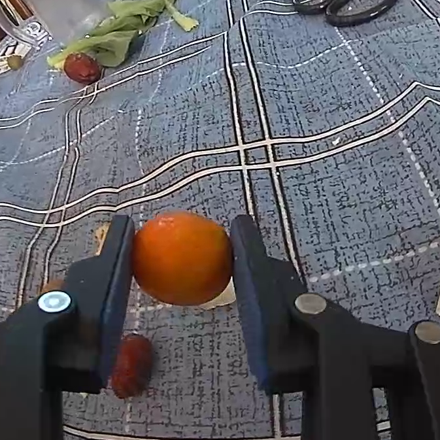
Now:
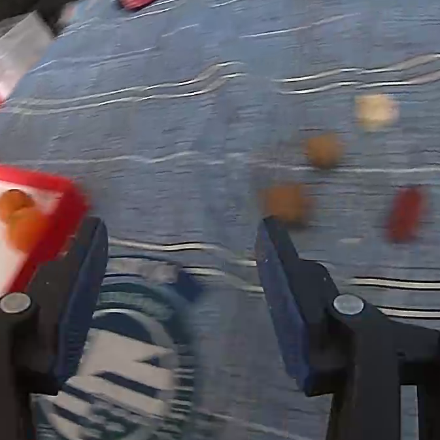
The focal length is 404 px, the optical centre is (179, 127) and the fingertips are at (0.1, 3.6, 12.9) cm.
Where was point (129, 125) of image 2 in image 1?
out of view
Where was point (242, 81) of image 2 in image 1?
[6, 223]
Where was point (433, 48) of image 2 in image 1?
[183, 147]
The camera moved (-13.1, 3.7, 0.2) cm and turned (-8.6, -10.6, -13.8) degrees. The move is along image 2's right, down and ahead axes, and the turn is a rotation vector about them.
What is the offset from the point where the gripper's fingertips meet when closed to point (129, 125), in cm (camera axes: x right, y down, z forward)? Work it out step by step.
Same point in image 1: out of view, so can't triangulate
Depth by eye ≈ 33.9 cm
Right of the camera = (x − centre x) × depth / focal length = (129 − 179) × 33.9 / 404 = -4.2 cm
Down from the camera = (y − centre y) × depth / focal length = (125 − 127) × 33.9 / 404 = -0.2 cm
Offset = (right, down, depth) − fingertips = (-4.2, -0.2, 33.9) − (0.1, 3.6, 12.9) = (-4.3, -3.8, 21.0) cm
Is that point where the fingertips would close? no
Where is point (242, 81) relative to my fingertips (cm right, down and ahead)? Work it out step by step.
Same point in image 1: (6, 223)
Lens distortion: too large to triangulate
Depth by eye ≈ 31.1 cm
Right of the camera = (x − centre x) × depth / focal length = (242 − 179) × 31.1 / 404 = 4.8 cm
Down from the camera = (y − centre y) × depth / focal length = (81 − 127) × 31.1 / 404 = -3.5 cm
Offset = (right, down, depth) − fingertips = (4.8, -3.5, 31.1) − (0.1, 3.6, 12.9) = (4.7, -7.1, 18.2) cm
Is that point where the fingertips would close? no
